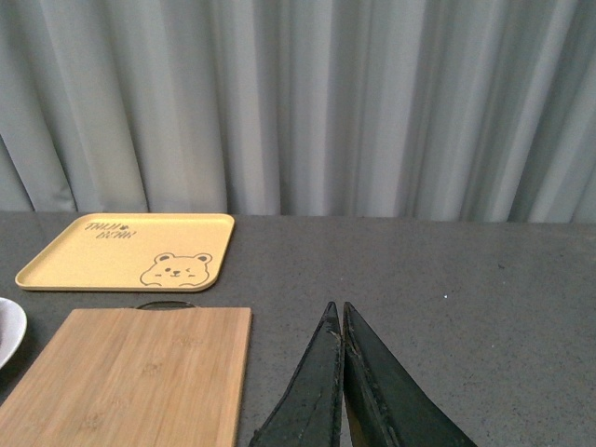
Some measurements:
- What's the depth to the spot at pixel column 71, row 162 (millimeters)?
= 720
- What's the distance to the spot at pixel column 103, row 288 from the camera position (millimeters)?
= 545
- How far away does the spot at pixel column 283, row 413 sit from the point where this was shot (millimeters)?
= 62
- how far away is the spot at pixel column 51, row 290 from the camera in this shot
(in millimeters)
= 553
